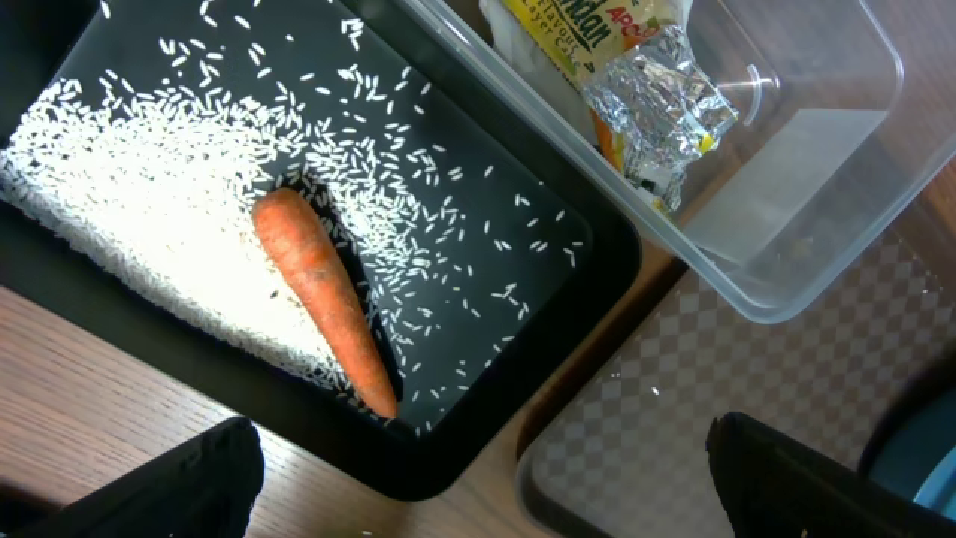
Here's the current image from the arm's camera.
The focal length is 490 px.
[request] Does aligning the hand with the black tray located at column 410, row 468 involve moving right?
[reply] nope
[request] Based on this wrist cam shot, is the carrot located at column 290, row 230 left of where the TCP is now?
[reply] yep
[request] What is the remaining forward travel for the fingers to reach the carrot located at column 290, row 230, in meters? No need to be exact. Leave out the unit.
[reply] 0.13
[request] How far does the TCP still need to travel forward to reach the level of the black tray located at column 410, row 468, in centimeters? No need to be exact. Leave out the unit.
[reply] 13
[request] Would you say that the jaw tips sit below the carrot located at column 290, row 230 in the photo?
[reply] yep
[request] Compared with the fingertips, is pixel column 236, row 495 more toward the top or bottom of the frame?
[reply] bottom
